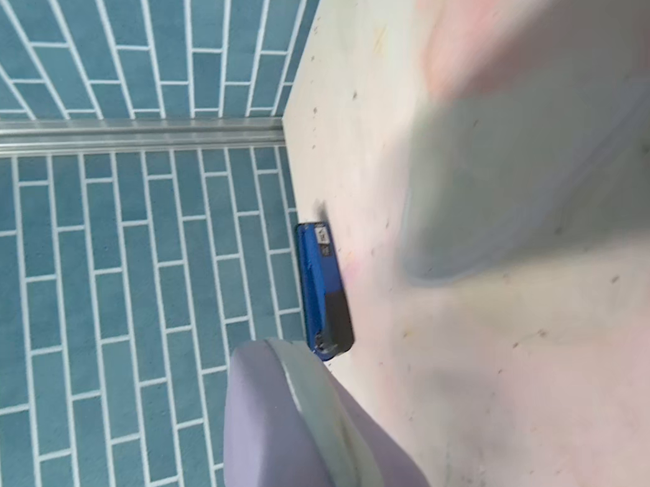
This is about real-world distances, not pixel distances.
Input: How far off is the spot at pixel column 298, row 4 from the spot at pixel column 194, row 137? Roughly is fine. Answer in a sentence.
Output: In the real scene, the spot at pixel column 194, row 137 and the spot at pixel column 298, row 4 are separated by 26 centimetres, point to point.
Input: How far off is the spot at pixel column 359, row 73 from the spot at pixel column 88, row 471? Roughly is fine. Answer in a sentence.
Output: In the real scene, the spot at pixel column 88, row 471 and the spot at pixel column 359, row 73 are separated by 56 centimetres, point to point.
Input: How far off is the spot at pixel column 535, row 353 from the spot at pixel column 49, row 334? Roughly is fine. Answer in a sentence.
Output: In the real scene, the spot at pixel column 49, row 334 and the spot at pixel column 535, row 353 are separated by 60 centimetres, point to point.
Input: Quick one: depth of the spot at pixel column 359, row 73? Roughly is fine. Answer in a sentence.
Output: The distance between the camera and the spot at pixel column 359, row 73 comes out to 38 centimetres.
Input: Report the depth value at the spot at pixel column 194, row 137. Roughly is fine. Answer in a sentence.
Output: The image puts the spot at pixel column 194, row 137 at a depth of 66 centimetres.
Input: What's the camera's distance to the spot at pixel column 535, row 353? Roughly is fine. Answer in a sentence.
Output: Relative to the camera, the spot at pixel column 535, row 353 sits at a depth of 21 centimetres.
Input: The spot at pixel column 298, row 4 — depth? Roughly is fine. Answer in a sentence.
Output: From the viewpoint of this photo, the spot at pixel column 298, row 4 is 49 centimetres away.
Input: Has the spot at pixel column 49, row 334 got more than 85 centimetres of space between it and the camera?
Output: no
